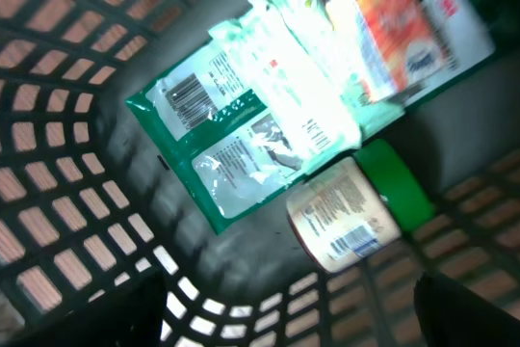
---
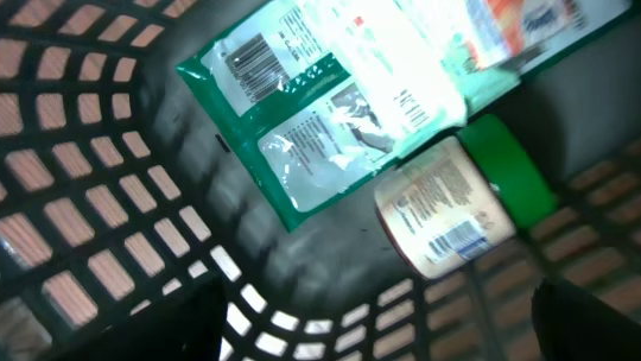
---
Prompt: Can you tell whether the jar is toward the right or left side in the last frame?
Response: right

